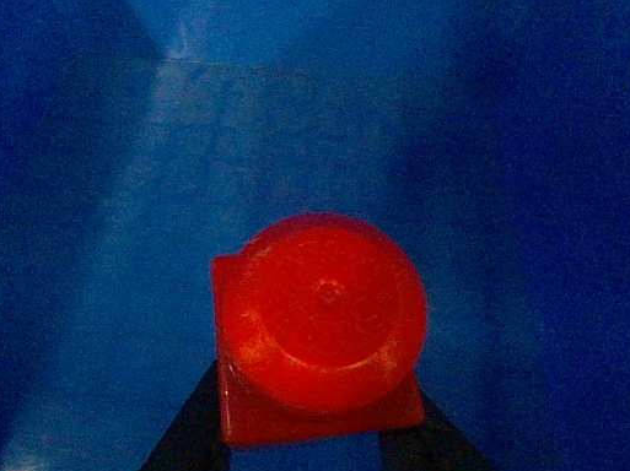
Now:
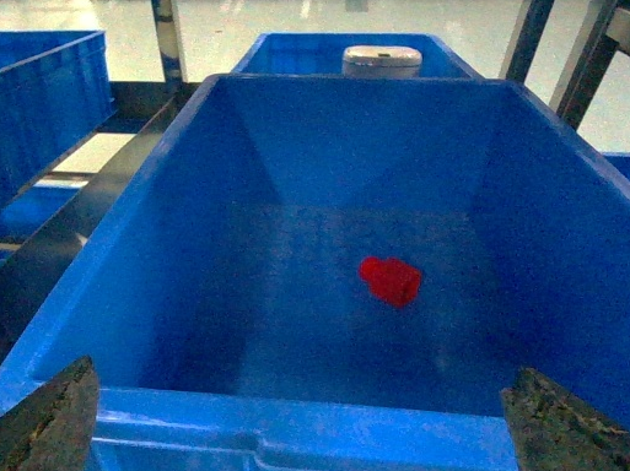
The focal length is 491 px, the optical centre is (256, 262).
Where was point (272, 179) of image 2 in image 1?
[134, 11]
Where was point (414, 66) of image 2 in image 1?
out of view
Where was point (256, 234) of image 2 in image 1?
[99, 128]
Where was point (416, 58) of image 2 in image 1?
out of view
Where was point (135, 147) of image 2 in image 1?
out of view
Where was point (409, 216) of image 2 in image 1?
[383, 92]
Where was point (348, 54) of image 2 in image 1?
out of view
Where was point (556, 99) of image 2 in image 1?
out of view
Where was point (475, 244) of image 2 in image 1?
[491, 160]
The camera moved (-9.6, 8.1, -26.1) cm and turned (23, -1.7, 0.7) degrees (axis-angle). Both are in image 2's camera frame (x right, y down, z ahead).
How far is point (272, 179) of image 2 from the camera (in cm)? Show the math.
In image 1: (134, 11)
Lens distortion: small
Without the rotation = (134, 11) rotated by (-23, 1.7, -0.7) degrees = (160, 229)
Shift in x = 160 - 272 = -112 px
Pixels from centre = 160 - 256 = -96 px
Depth = (focal length × move right - pixels from centre × move ahead) / shift = (491 × (-9.6) - (-96) × (-26.1)) / (-112) = (-4713.6 - 2505.6) / (-112) = -7219.2 / (-112) = 64.5 cm
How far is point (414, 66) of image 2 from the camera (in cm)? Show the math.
In image 1: out of view, so can't triangulate
Estimated depth ≈ 81.5 cm
